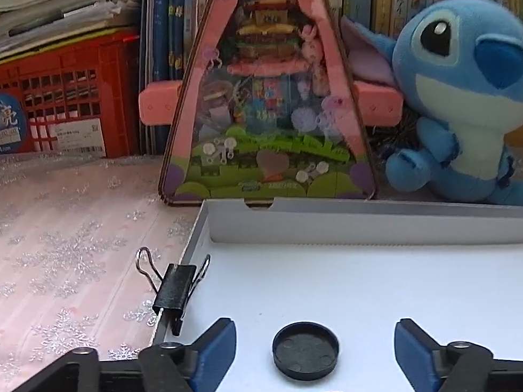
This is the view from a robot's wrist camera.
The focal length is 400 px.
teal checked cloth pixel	Not in frame
white tray visible	Yes
the black cap - width	0.034 metres
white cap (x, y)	Not in this picture
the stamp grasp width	Stamp not found
